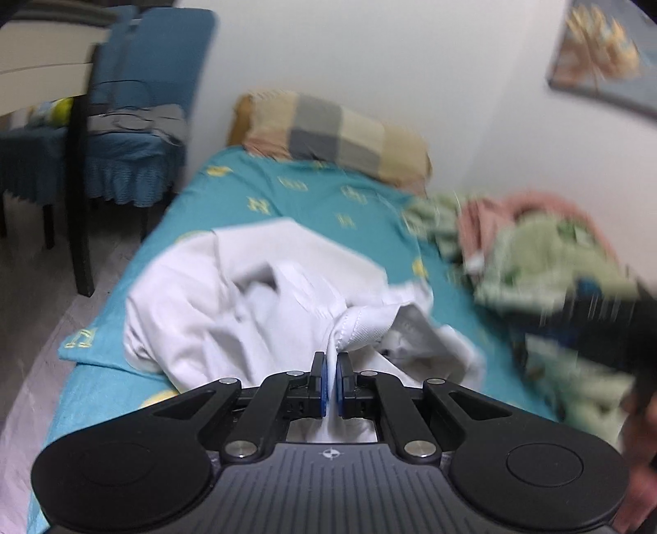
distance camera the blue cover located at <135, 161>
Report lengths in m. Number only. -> 0.749
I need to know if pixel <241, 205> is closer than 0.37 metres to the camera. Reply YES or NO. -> NO
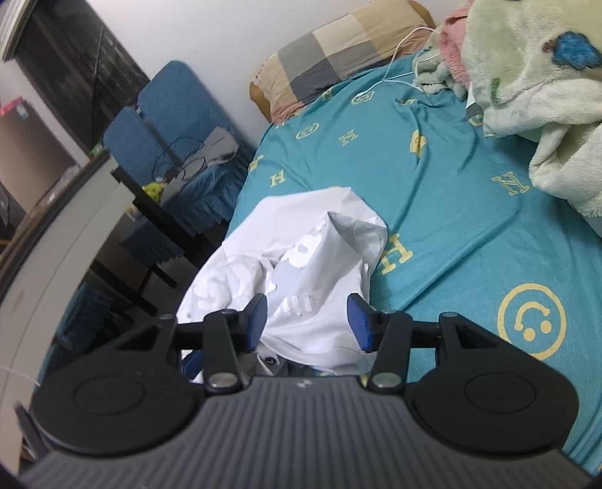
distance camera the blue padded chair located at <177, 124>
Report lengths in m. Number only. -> 1.263
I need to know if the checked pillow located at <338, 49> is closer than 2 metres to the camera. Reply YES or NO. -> YES
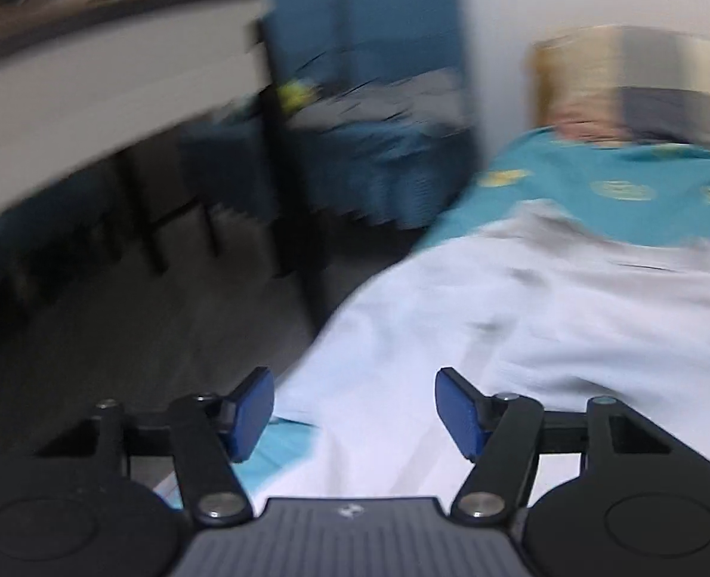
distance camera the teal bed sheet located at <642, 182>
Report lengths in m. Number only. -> 0.557
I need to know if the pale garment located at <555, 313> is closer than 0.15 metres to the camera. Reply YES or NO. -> NO
